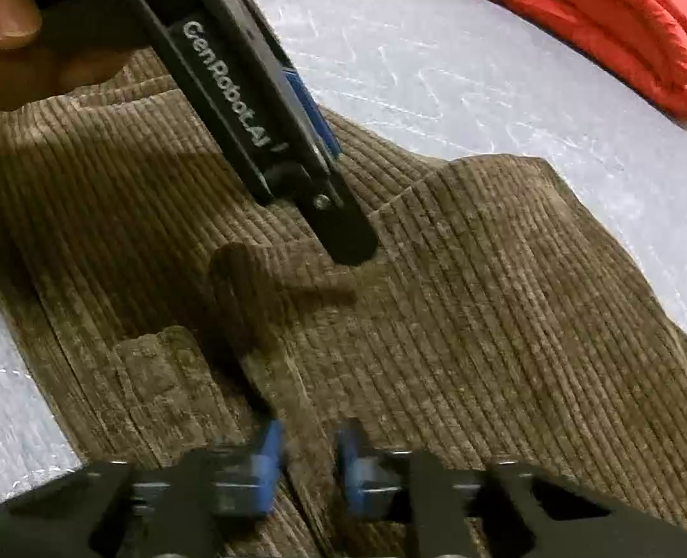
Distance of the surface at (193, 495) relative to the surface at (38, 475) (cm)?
12.1 cm
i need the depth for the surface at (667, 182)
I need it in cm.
49.7 cm
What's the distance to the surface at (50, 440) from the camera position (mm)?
152 mm
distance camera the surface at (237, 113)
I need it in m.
0.129 m
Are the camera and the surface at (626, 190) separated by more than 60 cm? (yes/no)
no
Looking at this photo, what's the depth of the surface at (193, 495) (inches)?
3.0 in
